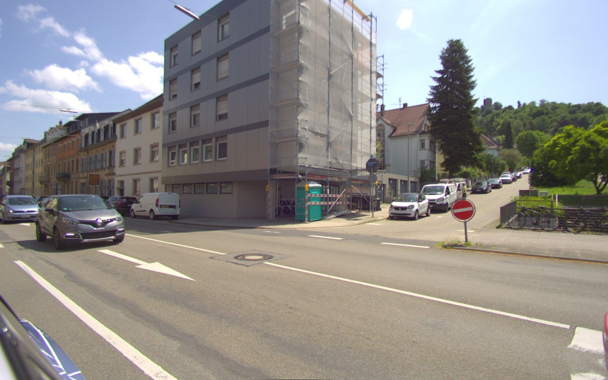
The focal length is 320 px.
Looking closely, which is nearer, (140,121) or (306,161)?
(306,161)

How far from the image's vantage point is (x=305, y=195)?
1671cm

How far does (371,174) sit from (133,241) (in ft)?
45.0

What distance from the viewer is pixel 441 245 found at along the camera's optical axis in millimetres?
9399

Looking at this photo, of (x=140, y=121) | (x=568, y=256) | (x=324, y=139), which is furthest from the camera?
(x=140, y=121)

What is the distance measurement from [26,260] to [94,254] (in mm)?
1331

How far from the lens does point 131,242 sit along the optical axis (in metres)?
10.3

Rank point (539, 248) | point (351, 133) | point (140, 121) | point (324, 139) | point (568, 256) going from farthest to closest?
1. point (140, 121)
2. point (351, 133)
3. point (324, 139)
4. point (539, 248)
5. point (568, 256)

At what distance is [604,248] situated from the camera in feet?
27.2

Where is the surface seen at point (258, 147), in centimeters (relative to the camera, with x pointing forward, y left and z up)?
(1887, 243, 239)

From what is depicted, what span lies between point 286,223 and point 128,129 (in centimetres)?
2498

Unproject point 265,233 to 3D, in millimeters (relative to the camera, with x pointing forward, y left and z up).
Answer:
(12931, 1398, -1760)

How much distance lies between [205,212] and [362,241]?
15762mm

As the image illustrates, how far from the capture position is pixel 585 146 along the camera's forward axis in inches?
935

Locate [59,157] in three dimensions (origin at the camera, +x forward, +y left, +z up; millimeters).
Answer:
(53811, 40878, 5271)

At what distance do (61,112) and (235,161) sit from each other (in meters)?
18.6

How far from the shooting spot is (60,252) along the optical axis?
868 centimetres

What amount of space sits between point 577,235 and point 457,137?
118ft

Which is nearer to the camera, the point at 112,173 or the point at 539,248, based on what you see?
the point at 539,248

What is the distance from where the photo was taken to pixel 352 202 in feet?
81.7

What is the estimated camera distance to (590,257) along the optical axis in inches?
281

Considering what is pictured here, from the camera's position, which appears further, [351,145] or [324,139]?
[351,145]

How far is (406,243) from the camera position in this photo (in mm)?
9862
